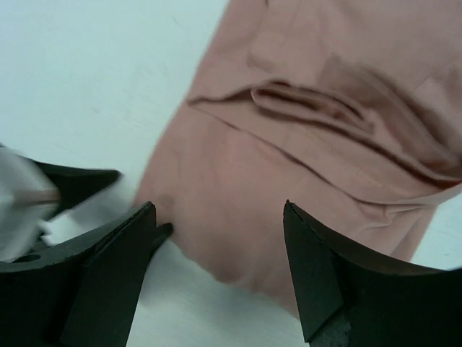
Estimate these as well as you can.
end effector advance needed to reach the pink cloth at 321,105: 11.6cm
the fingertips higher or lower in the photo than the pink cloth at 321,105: lower
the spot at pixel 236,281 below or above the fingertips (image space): below
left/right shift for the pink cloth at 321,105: 8.1cm right
